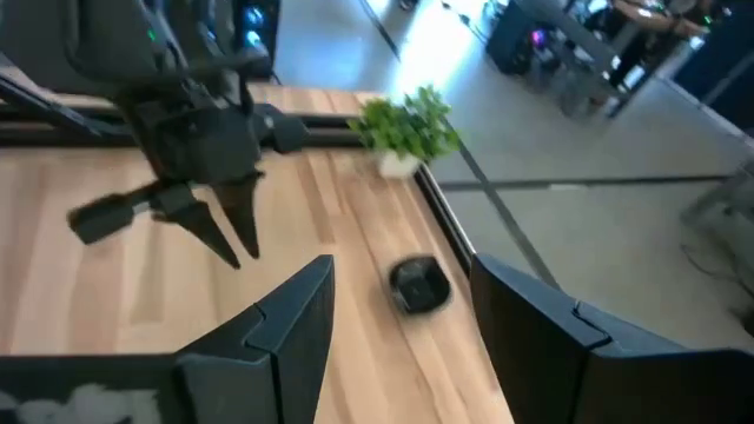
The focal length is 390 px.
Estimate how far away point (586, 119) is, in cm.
321.3
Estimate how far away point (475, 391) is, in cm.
46.3
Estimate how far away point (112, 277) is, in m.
0.43
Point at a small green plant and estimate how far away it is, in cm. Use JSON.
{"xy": [407, 128], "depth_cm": 58.2}
